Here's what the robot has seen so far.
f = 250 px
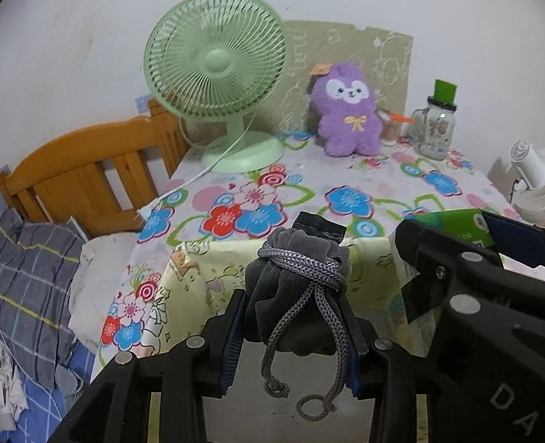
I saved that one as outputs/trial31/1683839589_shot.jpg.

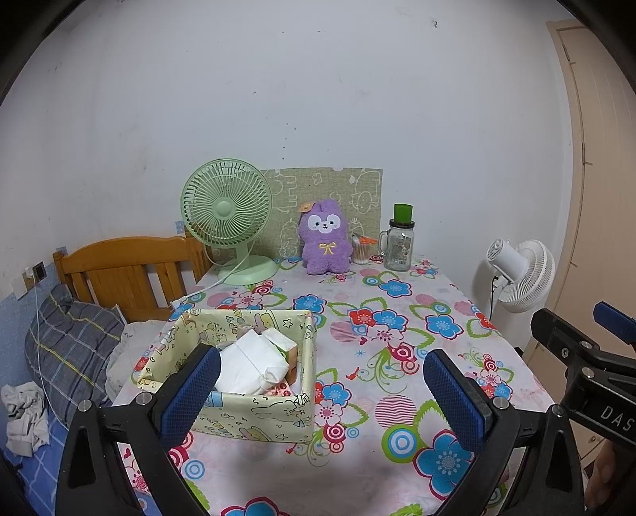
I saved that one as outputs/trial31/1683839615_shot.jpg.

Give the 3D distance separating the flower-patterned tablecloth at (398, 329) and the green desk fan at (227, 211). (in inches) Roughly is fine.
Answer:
17
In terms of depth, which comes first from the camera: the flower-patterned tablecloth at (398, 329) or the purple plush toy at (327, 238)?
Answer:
flower-patterned tablecloth
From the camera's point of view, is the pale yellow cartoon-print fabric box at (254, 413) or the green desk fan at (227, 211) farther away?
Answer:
green desk fan
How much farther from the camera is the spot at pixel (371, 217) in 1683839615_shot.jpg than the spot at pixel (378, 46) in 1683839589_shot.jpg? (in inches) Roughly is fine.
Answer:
13
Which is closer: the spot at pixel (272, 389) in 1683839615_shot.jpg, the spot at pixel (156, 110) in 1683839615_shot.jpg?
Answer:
spot at pixel (272, 389) in 1683839615_shot.jpg
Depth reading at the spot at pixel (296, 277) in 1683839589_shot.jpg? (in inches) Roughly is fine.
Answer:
4
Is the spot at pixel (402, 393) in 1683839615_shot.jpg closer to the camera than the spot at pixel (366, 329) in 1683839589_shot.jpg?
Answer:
Nope.
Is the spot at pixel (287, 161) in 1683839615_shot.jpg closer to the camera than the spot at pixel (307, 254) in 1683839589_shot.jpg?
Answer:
Nope.
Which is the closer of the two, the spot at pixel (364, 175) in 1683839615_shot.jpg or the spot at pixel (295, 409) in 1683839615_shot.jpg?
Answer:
spot at pixel (295, 409) in 1683839615_shot.jpg
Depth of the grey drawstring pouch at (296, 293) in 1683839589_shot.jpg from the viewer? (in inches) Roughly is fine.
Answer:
4
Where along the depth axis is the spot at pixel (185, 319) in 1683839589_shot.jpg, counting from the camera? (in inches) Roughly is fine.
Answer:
7
